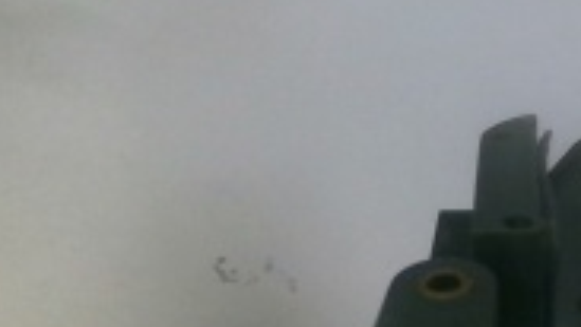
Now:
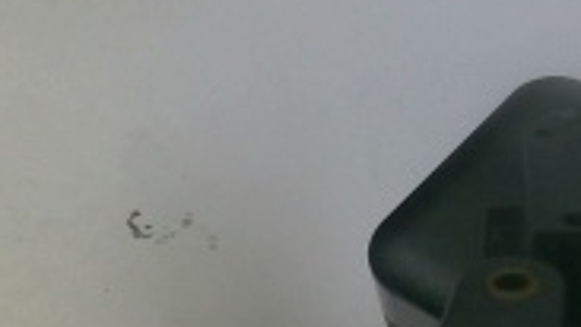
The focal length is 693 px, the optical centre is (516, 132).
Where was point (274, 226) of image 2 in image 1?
[347, 270]
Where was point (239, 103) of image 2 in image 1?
[307, 155]
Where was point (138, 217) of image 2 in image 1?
[224, 263]
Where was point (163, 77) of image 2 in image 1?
[236, 132]
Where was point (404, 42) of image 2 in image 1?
[455, 94]
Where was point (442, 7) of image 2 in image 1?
[489, 60]
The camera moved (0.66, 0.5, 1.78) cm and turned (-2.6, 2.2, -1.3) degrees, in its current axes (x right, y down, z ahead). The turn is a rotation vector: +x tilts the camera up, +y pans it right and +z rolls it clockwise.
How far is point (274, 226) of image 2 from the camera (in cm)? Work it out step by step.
In image 1: (347, 270)
Lens distortion: small
With the camera's turn undone = (347, 270) rotated by (2.6, -2.2, 1.3) degrees = (317, 235)
Shift in x = 317 - 274 = 43 px
Pixels from centre = 317 - 516 = -199 px
Depth = (focal length · move right - pixels from centre · move ahead) / shift = (693 · 0.66 - (-199) · 1.78) / 43 = (457.38 - (-354.22)) / 43 = 811.6 / 43 = 18.9 cm
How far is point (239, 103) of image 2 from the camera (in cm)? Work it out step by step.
In image 1: (307, 155)
Lens distortion: small
With the camera's turn undone = (307, 155) rotated by (2.6, -2.2, 1.3) degrees = (278, 119)
Shift in x = 278 - 239 = 39 px
Pixels from centre = 278 - 516 = -238 px
Depth = (focal length · move right - pixels from centre · move ahead) / shift = (693 · 0.66 - (-238) · 1.78) / 39 = (457.38 - (-423.64)) / 39 = 881.02 / 39 = 22.6 cm
